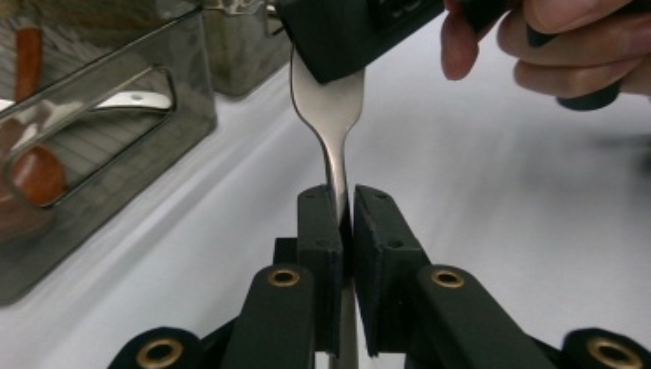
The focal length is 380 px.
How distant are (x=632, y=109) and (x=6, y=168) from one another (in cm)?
38.3

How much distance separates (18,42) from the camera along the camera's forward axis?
9.70 inches

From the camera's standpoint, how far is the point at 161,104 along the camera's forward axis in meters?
0.229

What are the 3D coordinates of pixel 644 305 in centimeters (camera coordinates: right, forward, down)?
(15.0, 18.3, 5.7)

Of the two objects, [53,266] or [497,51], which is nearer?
[53,266]

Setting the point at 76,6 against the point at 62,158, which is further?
the point at 76,6

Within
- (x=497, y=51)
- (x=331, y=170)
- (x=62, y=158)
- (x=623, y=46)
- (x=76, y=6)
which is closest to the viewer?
(x=331, y=170)

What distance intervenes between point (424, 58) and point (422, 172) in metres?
0.136

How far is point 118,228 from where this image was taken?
0.184 metres

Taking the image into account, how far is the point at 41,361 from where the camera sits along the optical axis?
0.140 meters

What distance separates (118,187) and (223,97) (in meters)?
0.107

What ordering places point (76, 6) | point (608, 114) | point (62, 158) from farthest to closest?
point (608, 114)
point (76, 6)
point (62, 158)

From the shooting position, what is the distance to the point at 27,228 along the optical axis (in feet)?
0.476

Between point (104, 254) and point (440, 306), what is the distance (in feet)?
0.554

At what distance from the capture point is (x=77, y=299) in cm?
15.8

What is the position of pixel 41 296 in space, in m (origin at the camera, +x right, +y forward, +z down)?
(-0.124, 0.157, 0.049)

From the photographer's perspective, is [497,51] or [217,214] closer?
[217,214]

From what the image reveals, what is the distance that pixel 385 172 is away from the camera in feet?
0.748

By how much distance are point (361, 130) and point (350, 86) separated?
0.143 meters

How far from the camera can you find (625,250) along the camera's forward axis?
0.204m

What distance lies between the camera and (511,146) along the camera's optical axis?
254 mm

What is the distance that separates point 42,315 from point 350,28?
6.64 inches

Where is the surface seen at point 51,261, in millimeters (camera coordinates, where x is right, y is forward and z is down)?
(-123, 161, 34)
